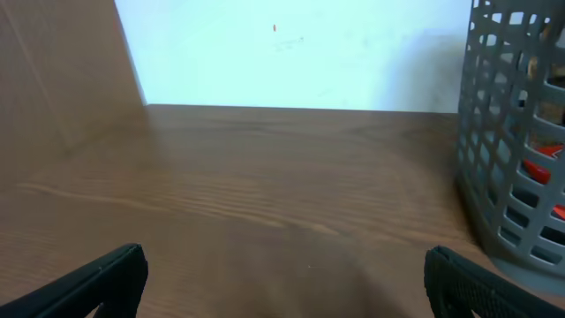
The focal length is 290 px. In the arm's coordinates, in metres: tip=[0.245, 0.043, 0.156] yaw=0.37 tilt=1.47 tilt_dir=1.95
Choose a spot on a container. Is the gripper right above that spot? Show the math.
Container: at (512, 132)
Spot straight below the gripper: below the picture
Error right in the picture: about 0.169 m
Error up in the picture: about 0.130 m
Picture right, in the arm's axes = (cos(yaw), sin(yaw)) = (cos(0.37), sin(0.37)) = (0.932, 0.362)
Picture up, in the arm's axes = (-sin(yaw), cos(yaw)) = (-0.362, 0.932)
Move = error right * picture right + error up * picture up = 0.169 * (0.932, 0.362) + 0.130 * (-0.362, 0.932) = (0.110, 0.182) m
New position = tip + move = (0.245, 0.043) + (0.110, 0.182) = (0.355, 0.225) m
Length of the move = sqrt(0.110^2 + 0.182^2) = 0.213 m
Lined up (within 0.02 m)? 0.213 >= 0.02, so no
